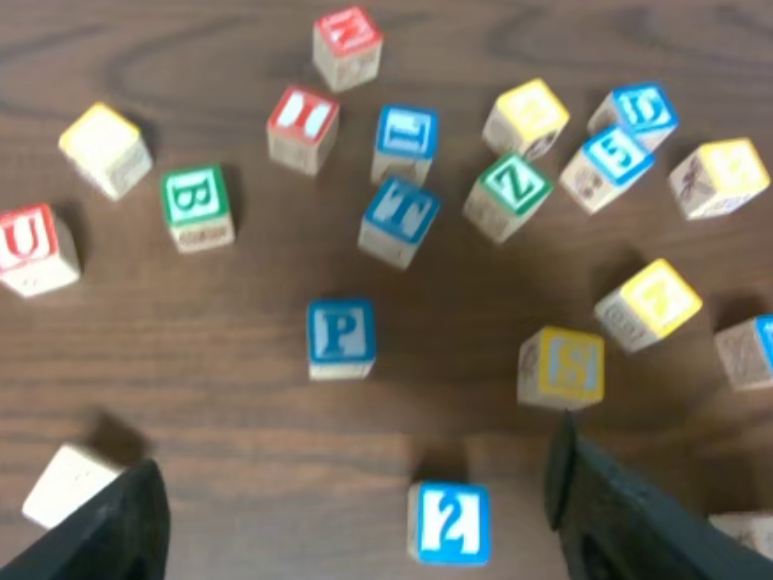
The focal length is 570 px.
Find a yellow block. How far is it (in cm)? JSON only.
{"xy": [657, 294], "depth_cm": 27.5}
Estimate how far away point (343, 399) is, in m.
0.28
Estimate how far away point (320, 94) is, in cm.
34.3
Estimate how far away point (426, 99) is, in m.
0.34
